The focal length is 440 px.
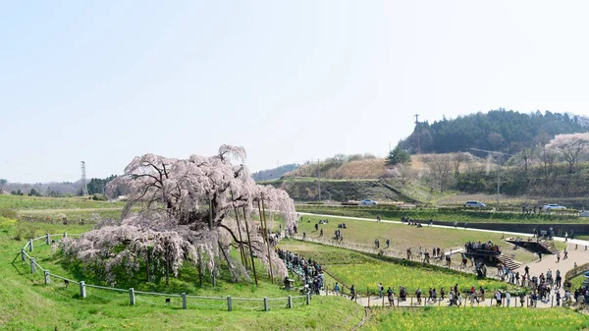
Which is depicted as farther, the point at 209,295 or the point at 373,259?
the point at 373,259

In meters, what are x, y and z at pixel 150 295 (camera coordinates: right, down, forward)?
(-6.64, 5.99, 20.14)

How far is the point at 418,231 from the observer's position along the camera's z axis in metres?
54.0

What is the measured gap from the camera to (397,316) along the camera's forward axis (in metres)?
24.4

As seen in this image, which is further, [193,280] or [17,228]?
[17,228]

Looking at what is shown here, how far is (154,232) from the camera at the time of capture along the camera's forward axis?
72.4 feet

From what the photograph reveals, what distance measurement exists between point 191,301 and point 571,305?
23.9m

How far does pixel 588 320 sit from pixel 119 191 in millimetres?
28223

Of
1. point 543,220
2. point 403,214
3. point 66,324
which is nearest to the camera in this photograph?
point 66,324

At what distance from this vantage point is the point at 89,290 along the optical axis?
62.7 ft

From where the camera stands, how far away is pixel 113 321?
15484 mm

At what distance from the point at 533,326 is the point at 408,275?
1486 cm

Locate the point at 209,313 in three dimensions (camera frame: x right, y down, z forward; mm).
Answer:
(-3457, 6034, 17750)

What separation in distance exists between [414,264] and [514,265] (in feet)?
30.4

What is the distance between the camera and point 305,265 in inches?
1300

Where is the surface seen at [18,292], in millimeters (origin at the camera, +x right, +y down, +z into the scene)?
(-9912, 4542, 15641)

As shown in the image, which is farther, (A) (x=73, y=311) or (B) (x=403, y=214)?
(B) (x=403, y=214)

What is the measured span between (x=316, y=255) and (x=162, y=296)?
2381cm

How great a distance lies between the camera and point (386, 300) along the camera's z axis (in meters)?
28.9

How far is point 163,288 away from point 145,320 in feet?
19.8

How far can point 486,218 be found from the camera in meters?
60.4

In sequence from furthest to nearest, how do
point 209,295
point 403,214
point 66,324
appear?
point 403,214 → point 209,295 → point 66,324

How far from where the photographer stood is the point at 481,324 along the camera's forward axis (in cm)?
2217
